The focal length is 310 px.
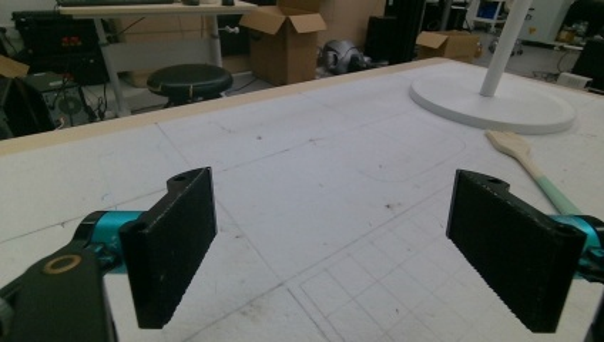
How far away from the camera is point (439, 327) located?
6.29 inches

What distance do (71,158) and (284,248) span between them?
22.4 cm

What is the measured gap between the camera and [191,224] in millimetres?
87

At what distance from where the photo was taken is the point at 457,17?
347.7 cm

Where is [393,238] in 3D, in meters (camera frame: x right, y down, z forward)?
(0.063, 0.046, 0.212)

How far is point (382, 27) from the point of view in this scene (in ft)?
8.780

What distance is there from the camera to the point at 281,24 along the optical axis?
2.125m

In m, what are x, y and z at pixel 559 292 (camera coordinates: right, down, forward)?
(0.056, 0.026, 0.067)

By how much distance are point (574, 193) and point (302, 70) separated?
2.245 metres

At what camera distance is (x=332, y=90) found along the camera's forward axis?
1.531 feet

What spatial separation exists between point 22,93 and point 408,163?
5.290 ft

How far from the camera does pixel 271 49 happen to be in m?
2.338

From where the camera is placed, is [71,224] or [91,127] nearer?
[71,224]

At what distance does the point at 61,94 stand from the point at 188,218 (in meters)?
1.630

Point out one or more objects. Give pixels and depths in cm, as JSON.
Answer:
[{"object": "spatula", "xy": [532, 167], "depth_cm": 28.9}]

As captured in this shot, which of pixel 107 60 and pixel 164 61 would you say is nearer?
pixel 107 60

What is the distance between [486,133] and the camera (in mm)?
355

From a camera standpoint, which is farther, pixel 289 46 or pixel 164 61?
pixel 289 46
